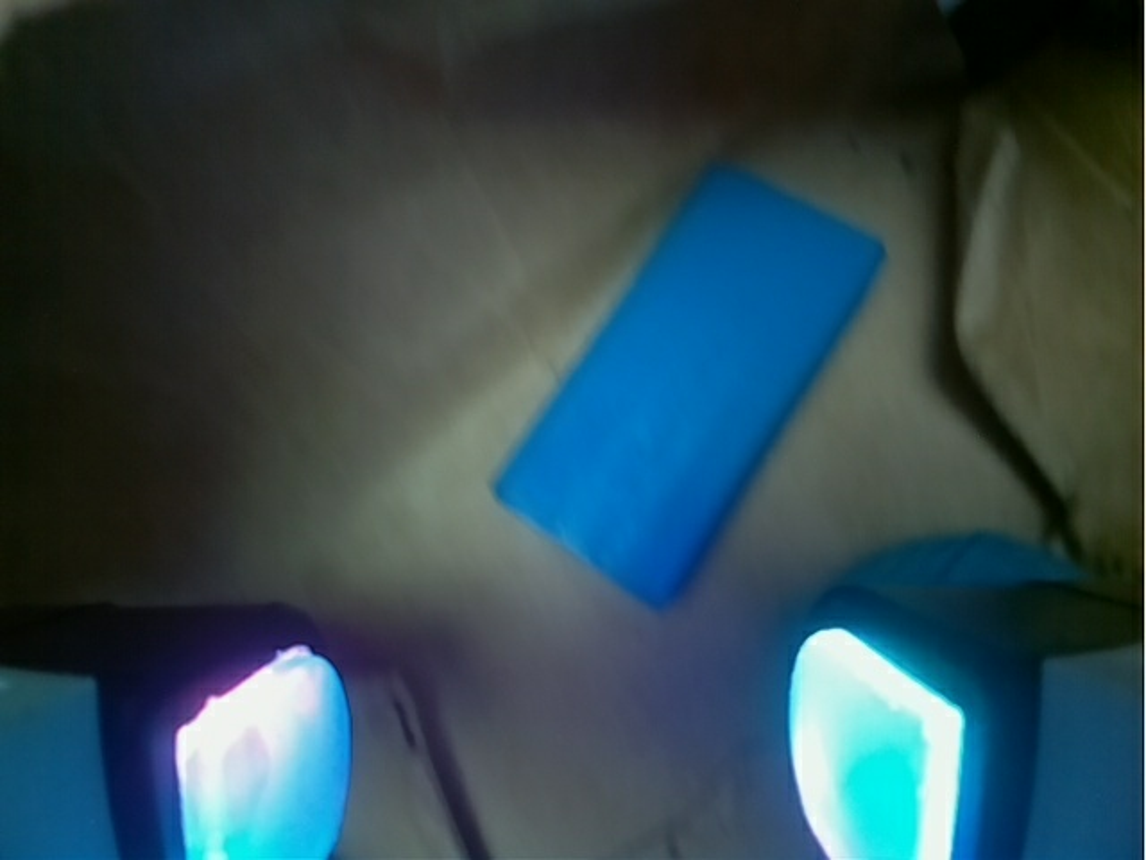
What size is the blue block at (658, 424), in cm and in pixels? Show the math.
True size ≈ 6.2 cm
Edge pixels: (577, 555), (798, 200)
Size in pixels = √((798 − 577)² + (555 − 200)²) = 418 px
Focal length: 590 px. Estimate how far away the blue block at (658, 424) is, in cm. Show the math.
Depth = focal length × true size ÷ size in pixels = 590 × 6.2 ÷ 418 = 8.8 cm
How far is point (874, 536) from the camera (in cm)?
9.1
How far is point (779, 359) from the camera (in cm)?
8.4
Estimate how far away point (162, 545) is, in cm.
9.2
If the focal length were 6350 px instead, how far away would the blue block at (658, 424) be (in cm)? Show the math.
Depth = focal length × true size ÷ size in pixels = 6350 × 6.2 ÷ 418 = 94.2 cm
